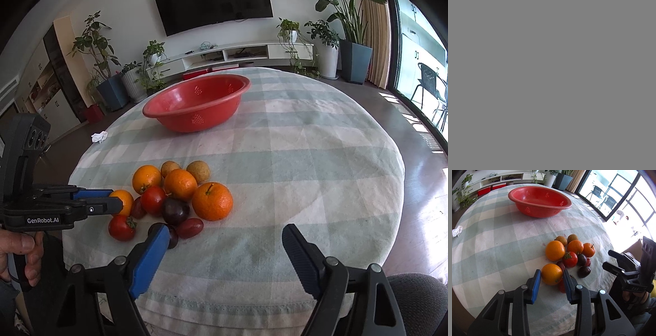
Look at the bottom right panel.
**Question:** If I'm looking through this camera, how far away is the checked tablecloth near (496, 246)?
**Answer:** 14.4 cm

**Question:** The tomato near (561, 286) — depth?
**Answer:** 12.6 cm

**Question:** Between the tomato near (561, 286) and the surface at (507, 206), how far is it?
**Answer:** 29.5 cm

